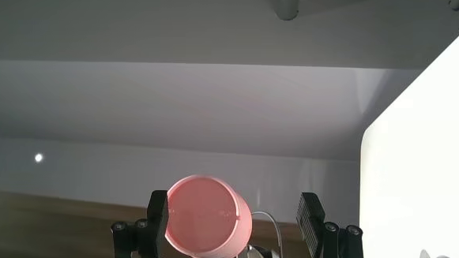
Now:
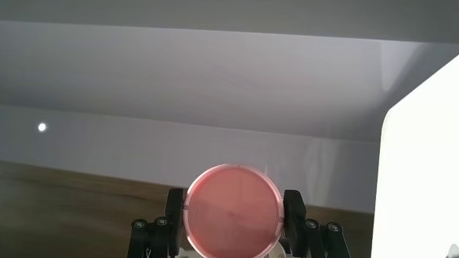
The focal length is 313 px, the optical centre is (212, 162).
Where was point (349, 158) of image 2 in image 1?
[335, 176]
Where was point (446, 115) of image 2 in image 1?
[410, 133]
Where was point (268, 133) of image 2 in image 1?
[257, 156]
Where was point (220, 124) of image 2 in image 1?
[211, 148]
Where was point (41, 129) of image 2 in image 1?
[38, 159]
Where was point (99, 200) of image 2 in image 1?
[96, 226]
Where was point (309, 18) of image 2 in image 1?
[285, 50]
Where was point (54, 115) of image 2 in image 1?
[51, 145]
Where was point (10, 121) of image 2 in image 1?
[9, 152]
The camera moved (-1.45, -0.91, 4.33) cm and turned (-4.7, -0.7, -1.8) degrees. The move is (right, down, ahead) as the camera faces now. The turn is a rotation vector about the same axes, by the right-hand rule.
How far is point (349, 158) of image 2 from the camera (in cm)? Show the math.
In image 1: (335, 176)
Lens distortion: small
Without the rotation = (335, 176) rotated by (4.7, 0.7, 1.8) degrees = (339, 154)
Shift in x = 339 - 349 = -10 px
Pixels from centre = 339 - 212 = 127 px
Depth = (focal length × move right - pixels from centre × move ahead) / shift = (313 × (-1.45) - 127 × 4.33) / (-10) = (-453.85 - 549.91) / (-10) = -1003.76 / (-10) = 100.4 cm
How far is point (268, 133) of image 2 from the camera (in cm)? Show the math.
In image 1: (257, 156)
Lens distortion: small
Without the rotation = (257, 156) rotated by (4.7, 0.7, 1.8) degrees = (262, 132)
Shift in x = 262 - 268 = -6 px, too small to triangulate
Depth ≈ 106.0 cm
